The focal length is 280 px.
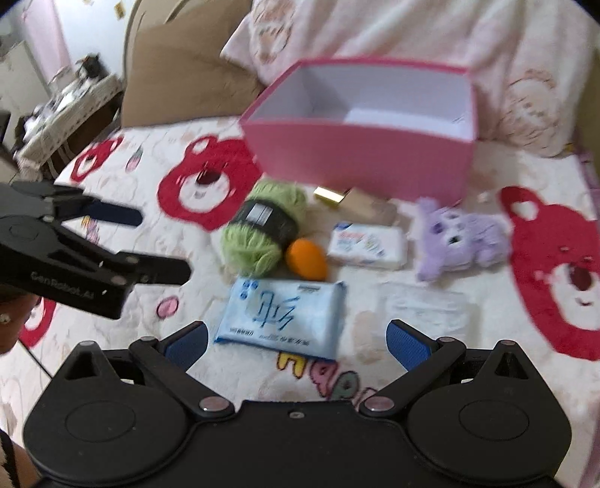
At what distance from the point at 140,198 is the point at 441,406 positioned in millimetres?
570

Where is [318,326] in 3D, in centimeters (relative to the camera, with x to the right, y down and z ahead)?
(2.2, 6.2, 26.3)

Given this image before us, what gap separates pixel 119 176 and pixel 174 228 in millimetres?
324

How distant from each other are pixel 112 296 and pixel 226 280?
0.228m

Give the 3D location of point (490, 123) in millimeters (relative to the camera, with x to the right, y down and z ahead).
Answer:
(310, -220, 325)

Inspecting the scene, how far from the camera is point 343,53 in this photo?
376 mm

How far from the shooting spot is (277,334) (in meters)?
0.266

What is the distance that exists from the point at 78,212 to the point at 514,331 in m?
0.411

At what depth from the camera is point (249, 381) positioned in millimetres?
259

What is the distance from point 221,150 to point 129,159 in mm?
305

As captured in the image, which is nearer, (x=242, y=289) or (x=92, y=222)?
(x=242, y=289)

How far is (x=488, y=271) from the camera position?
25.2 centimetres

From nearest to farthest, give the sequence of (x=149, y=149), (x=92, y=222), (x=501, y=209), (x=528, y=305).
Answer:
(x=528, y=305) → (x=501, y=209) → (x=92, y=222) → (x=149, y=149)

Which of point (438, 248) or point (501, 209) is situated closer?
point (438, 248)

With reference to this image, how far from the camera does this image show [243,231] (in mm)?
281

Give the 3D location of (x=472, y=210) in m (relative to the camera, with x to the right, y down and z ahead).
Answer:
(0.220, -0.064, 0.295)

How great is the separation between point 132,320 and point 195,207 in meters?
0.202

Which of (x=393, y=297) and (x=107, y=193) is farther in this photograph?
(x=107, y=193)

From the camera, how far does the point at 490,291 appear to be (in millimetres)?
242

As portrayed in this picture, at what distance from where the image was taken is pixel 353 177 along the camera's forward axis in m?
0.331

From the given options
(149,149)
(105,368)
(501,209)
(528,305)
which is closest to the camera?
(105,368)

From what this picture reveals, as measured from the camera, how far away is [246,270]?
0.288 m

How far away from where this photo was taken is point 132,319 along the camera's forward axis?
0.329 m
